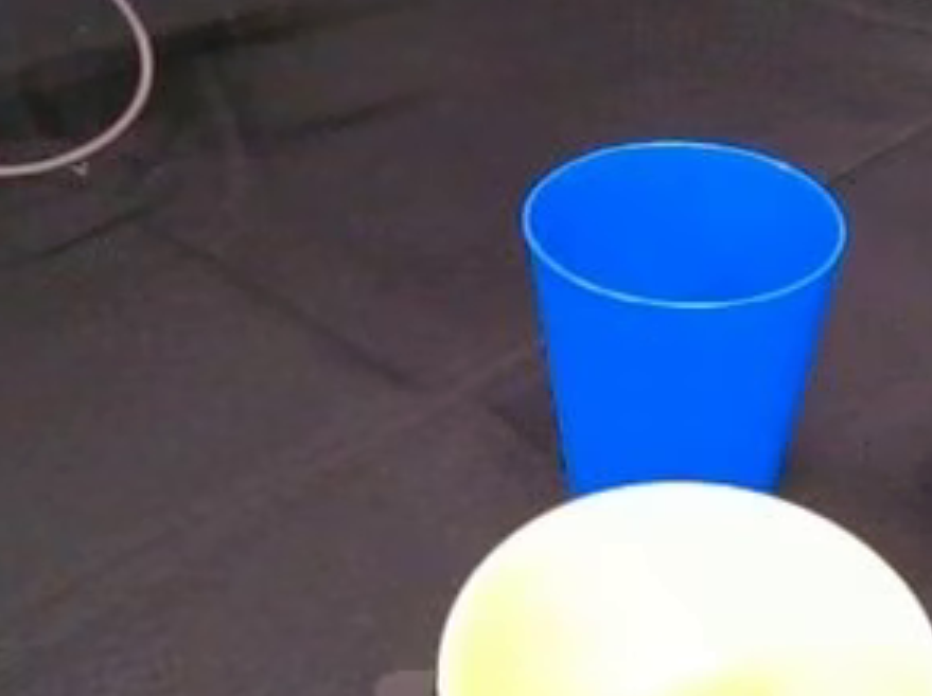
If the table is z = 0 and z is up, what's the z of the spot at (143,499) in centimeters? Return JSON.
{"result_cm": 0.0}
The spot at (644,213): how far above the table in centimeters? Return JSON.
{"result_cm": 6.4}
